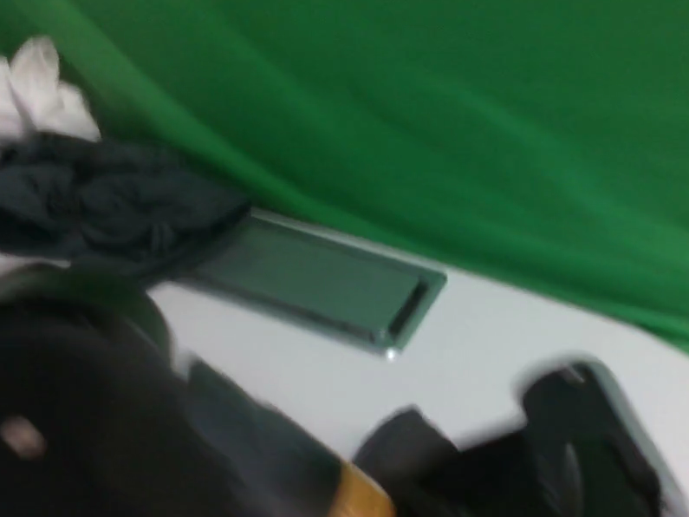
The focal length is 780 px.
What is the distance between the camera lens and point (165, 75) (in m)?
0.80

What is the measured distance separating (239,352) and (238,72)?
0.27 metres

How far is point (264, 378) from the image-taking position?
61.8 cm

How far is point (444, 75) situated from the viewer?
0.63 m

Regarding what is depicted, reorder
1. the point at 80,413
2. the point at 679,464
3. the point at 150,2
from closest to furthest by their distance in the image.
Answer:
the point at 80,413 < the point at 679,464 < the point at 150,2

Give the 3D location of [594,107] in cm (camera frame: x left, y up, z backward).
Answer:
(-18.8, 11.4, -58.3)

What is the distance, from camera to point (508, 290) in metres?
0.67

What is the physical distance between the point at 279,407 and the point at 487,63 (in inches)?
12.12

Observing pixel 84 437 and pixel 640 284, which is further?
pixel 640 284

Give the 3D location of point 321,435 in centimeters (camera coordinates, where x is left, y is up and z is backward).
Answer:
(1.6, -12.8, -57.1)

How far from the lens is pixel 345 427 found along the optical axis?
57.4 cm

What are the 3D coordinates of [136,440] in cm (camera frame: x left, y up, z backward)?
(5.2, -4.6, -20.4)

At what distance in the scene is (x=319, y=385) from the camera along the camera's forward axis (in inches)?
23.90

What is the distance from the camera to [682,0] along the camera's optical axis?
1.663 ft

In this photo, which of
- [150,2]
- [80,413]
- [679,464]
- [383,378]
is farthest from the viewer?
[150,2]

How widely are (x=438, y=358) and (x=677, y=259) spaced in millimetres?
210

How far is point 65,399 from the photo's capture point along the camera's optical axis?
20.0cm

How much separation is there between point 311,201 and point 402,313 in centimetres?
18.1

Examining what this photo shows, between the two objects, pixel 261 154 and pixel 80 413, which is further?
pixel 261 154

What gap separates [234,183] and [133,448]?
2.048ft

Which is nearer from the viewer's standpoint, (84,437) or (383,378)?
(84,437)

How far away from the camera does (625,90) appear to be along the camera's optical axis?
562mm

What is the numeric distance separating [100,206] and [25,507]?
0.57m
